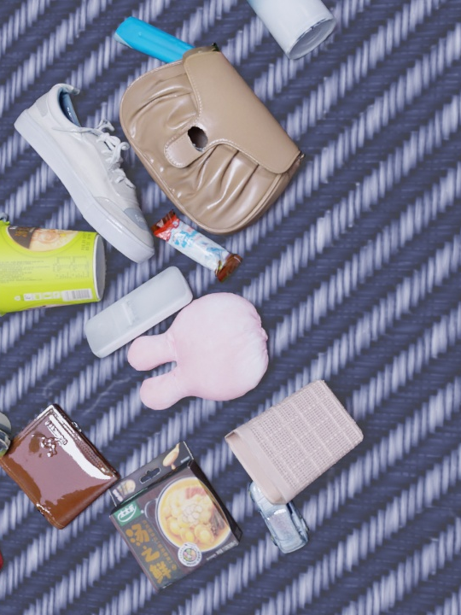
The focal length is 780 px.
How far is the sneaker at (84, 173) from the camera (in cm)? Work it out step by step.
Edge pixels: (38, 98), (155, 251)
Actual size parallel to the image plane ~ 22.2 cm
Size in pixels = sqrt((155 - 38)**2 + (251 - 98)**2) = 193 px
Distance from the camera = focal length * actual size / size in pixels = 780 * 22.2 / 193 = 89.7 cm
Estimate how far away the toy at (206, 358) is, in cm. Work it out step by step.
Edge pixels: (127, 354), (268, 354)
Actual size parallel to the image plane ~ 16.0 cm
Size in pixels = 268 - 127 = 141 px
Distance from the camera = focal length * actual size / size in pixels = 780 * 16.0 / 141 = 88.5 cm
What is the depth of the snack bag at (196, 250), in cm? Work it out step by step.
Edge pixels: (160, 220), (234, 271)
Actual size parallel to the image plane ~ 10.3 cm
Size in pixels = sqrt((234 - 160)**2 + (271 - 220)**2) = 90 px
Distance from the camera = focal length * actual size / size in pixels = 780 * 10.3 / 90 = 89.3 cm
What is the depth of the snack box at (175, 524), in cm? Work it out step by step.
Edge pixels: (138, 467), (201, 566)
Actual size parallel to the image plane ~ 13.3 cm
Size in pixels = sqrt((201 - 138)**2 + (566 - 467)**2) = 117 px
Distance from the camera = focal length * actual size / size in pixels = 780 * 13.3 / 117 = 88.7 cm
